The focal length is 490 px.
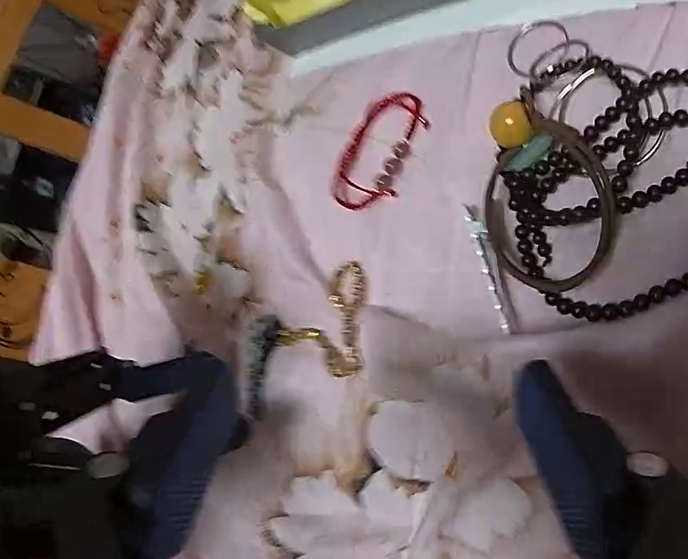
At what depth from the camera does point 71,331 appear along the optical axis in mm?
470

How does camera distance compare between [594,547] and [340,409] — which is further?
[340,409]

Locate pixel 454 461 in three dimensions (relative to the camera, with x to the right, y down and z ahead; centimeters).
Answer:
(4.0, 6.8, 17.1)

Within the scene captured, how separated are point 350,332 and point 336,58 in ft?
0.546

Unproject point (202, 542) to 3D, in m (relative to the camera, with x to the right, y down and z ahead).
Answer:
(-0.091, 0.168, 0.271)

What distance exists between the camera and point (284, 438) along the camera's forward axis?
0.793ft

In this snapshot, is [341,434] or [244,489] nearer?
[341,434]

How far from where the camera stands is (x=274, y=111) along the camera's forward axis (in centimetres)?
30.8

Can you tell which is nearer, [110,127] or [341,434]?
[341,434]

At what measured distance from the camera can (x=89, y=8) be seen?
1.706 ft

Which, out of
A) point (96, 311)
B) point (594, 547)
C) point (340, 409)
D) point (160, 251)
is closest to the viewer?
point (594, 547)

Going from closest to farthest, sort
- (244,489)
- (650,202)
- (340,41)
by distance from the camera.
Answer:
(650,202) < (244,489) < (340,41)

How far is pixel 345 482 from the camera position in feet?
0.684

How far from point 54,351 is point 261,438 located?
372 mm

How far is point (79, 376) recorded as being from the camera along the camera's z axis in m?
0.231

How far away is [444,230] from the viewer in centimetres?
20.1

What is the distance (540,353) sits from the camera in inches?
5.95

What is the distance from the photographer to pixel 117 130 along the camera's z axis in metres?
0.486

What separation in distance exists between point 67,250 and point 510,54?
50.9 cm

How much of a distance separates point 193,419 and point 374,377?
0.124 metres

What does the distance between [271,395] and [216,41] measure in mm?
309

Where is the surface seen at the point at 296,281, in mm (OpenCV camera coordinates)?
(-25, 1, 256)

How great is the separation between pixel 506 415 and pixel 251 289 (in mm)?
169
